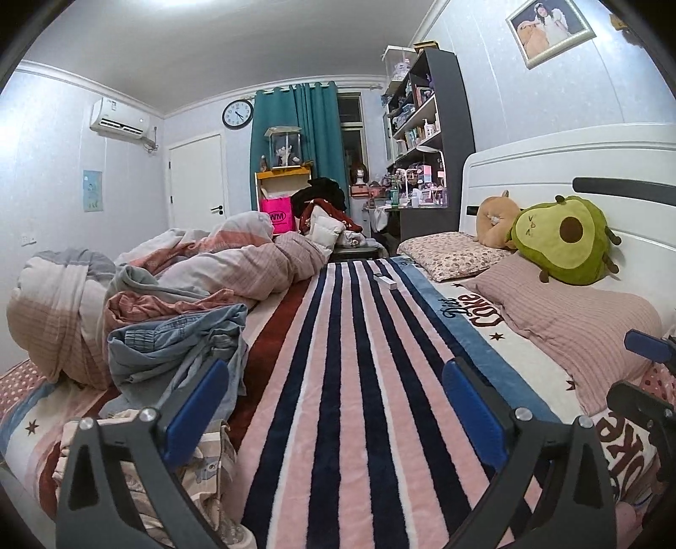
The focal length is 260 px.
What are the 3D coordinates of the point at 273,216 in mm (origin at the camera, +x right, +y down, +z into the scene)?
(-689, -750, 2737)

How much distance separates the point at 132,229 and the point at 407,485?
3204mm

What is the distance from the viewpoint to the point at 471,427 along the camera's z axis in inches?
3.09

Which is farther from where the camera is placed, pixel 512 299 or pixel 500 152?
pixel 500 152

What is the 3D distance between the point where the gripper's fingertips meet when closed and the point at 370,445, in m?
0.250

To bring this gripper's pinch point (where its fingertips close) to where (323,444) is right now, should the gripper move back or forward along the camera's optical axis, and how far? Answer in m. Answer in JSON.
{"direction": "forward", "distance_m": 0.175}

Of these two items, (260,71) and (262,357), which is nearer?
(262,357)

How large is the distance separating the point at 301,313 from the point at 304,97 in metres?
2.954

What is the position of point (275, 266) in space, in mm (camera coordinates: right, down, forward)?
(-204, -63, 865)

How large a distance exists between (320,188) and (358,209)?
98.8 cm

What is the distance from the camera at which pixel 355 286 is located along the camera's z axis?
3.318 feet

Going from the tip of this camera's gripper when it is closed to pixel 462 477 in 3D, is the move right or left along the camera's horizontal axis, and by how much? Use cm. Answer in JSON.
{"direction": "right", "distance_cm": 15.1}

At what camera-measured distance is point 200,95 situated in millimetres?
2355

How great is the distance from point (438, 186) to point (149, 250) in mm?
2143

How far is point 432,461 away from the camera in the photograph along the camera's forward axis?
253 millimetres

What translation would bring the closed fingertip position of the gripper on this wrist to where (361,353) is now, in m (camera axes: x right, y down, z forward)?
(0.057, 0.114, 0.415)

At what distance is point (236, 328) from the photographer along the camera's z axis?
43.4 centimetres

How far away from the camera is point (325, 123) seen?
8.720 ft

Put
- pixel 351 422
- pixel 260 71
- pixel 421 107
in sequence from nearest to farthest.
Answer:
pixel 351 422 < pixel 421 107 < pixel 260 71

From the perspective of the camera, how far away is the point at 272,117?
2593 mm

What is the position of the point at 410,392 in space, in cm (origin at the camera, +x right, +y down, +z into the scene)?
(12.5, 18.1, 39.9)

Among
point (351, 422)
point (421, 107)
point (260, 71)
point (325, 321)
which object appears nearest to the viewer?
point (351, 422)

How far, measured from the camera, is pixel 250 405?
386 millimetres

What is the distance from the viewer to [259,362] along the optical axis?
1.717ft

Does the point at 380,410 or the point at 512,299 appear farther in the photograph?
the point at 512,299

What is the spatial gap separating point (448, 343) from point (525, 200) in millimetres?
851

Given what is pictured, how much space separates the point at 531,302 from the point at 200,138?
3.692 metres
